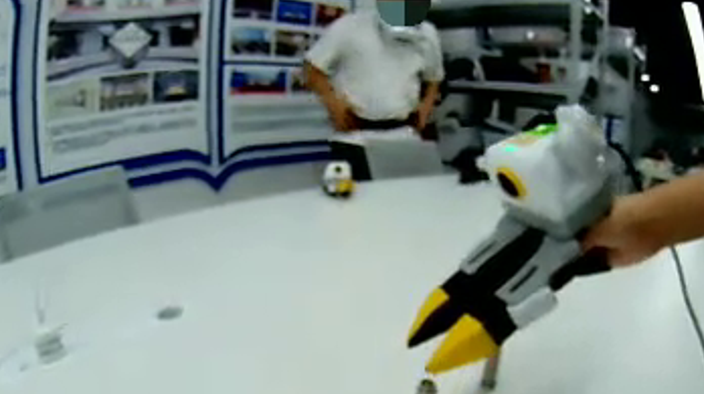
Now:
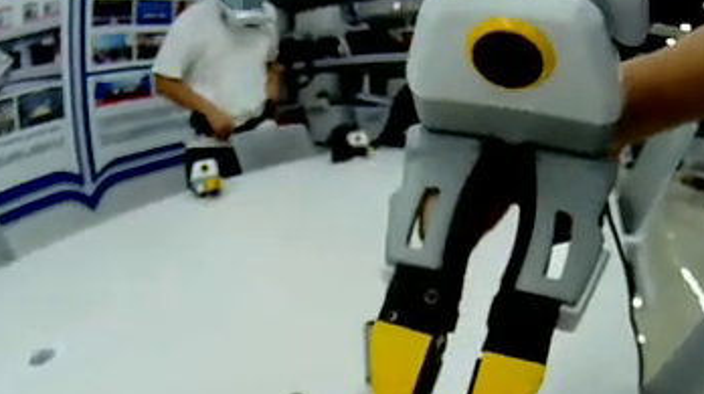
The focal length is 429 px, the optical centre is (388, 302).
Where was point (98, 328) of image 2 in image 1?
[227, 296]
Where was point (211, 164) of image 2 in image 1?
[344, 167]
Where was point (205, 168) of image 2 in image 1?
[338, 170]
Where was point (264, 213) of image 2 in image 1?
[393, 220]
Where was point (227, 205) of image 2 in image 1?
[358, 207]
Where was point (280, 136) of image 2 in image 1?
[412, 150]
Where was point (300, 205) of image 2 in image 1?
[428, 218]
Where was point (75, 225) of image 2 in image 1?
[203, 201]
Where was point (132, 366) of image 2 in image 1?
[260, 335]
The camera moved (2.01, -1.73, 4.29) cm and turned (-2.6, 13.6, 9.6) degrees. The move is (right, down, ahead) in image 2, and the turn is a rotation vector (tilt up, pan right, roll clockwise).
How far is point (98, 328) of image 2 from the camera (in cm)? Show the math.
Same point in image 1: (227, 296)
Lens distortion: too large to triangulate
Depth by eye ≈ 44.8 cm
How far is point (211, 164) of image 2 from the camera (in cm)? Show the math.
Same point in image 1: (344, 167)
Lens distortion: too large to triangulate
Depth by eye ≈ 110.9 cm
